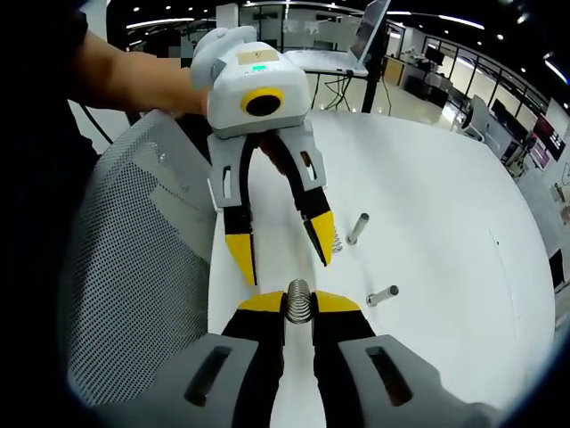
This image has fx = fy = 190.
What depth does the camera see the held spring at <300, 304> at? approx. 10.9 cm
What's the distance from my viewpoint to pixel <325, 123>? approx. 44.8 cm
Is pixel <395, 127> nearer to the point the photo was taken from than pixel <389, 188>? nope
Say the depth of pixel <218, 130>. approx. 11.9 cm
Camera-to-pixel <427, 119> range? approx. 232.8 cm
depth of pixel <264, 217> approx. 27.4 cm
